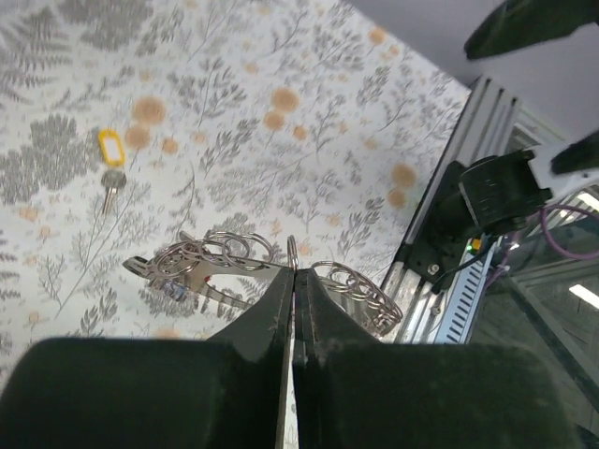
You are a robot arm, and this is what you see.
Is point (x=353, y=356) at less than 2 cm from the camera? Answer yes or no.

No

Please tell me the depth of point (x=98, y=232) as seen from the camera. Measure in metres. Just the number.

0.394

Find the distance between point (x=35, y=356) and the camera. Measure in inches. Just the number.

1.3

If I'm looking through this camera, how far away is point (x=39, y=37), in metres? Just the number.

0.444

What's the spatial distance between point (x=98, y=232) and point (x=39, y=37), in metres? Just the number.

0.265

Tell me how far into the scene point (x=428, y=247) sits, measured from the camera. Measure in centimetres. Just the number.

49.3

